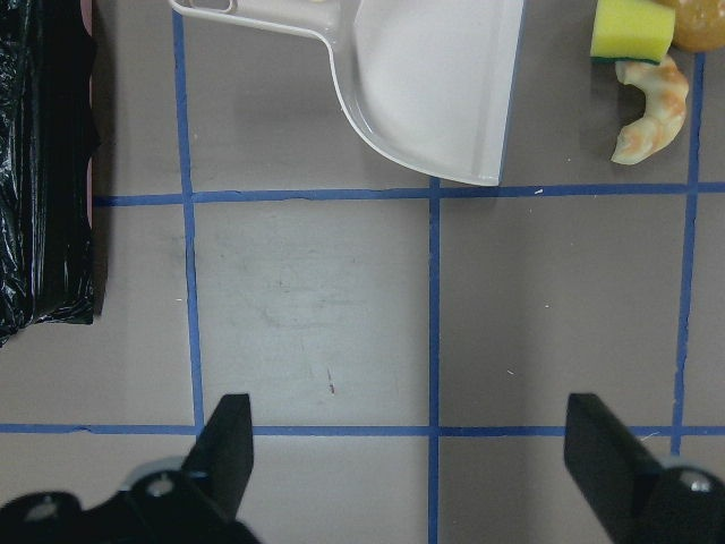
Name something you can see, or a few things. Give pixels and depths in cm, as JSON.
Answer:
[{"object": "dustpan", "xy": [435, 79], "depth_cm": 48.4}]

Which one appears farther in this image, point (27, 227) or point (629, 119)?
point (629, 119)

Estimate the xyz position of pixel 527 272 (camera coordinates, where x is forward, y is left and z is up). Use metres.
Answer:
(0.506, -0.148, -0.002)

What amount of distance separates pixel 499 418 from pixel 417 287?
0.508ft

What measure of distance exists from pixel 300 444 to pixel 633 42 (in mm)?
478

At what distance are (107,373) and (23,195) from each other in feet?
0.678

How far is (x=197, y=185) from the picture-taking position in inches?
20.05

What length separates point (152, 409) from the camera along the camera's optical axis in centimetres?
54.2

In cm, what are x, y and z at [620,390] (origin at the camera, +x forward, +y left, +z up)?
(51.5, -24.2, -11.7)

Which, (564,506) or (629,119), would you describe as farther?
(564,506)

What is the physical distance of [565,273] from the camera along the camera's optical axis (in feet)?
1.653

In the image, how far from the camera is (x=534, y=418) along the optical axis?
20.60 inches

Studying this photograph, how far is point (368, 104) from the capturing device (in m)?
0.491

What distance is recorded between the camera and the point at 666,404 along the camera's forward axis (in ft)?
1.689

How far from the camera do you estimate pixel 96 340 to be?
53.5 cm

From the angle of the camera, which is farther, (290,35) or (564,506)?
(564,506)

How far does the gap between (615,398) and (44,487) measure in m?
0.597

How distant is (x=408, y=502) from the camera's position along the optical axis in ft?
1.776
